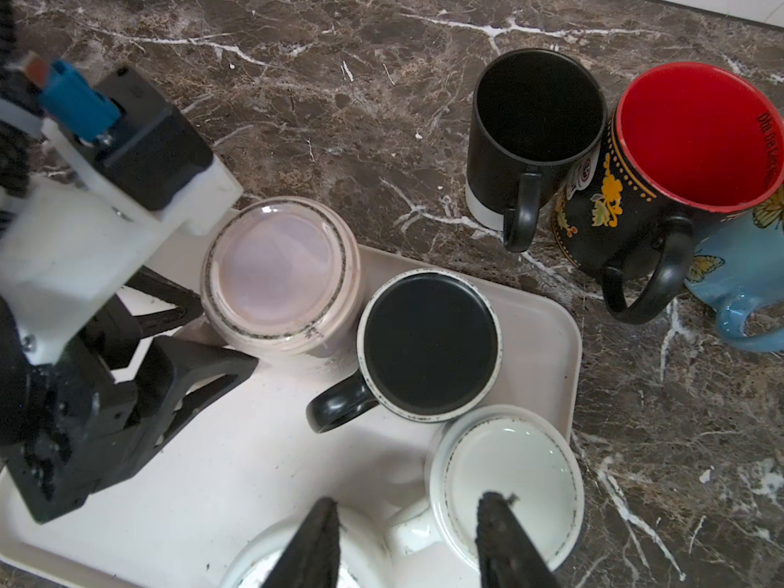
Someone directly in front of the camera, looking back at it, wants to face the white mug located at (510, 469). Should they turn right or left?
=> left
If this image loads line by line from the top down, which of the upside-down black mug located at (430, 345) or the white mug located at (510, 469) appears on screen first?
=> the upside-down black mug
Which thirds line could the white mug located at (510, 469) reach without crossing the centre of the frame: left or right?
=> right
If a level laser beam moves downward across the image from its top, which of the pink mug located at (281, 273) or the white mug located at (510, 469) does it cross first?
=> the pink mug
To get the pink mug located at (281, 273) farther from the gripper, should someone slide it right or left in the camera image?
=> left
